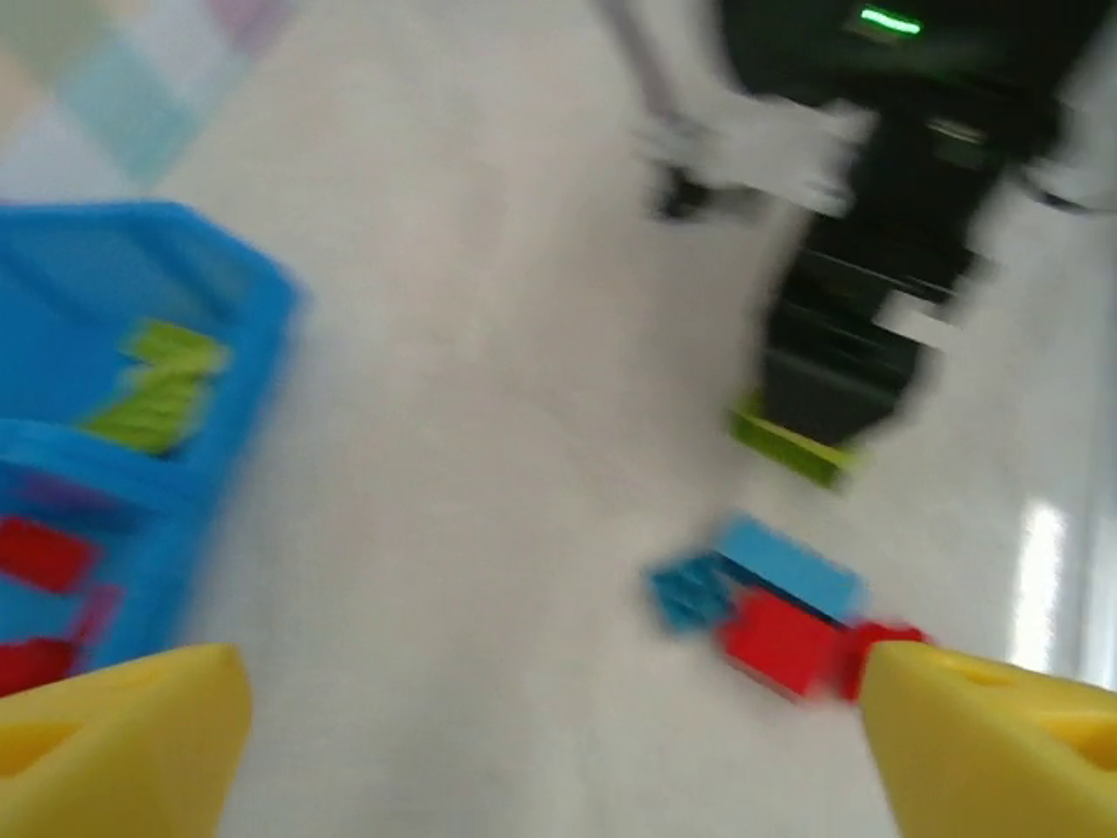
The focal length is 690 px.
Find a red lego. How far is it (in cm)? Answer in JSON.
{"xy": [786, 646], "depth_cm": 28.7}
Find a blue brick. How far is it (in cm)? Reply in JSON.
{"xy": [758, 557], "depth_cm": 30.7}
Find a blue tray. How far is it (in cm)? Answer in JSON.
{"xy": [88, 271], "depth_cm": 45.3}
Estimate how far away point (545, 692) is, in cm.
32.8
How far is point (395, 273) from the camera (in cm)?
47.8
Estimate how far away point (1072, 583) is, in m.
0.304
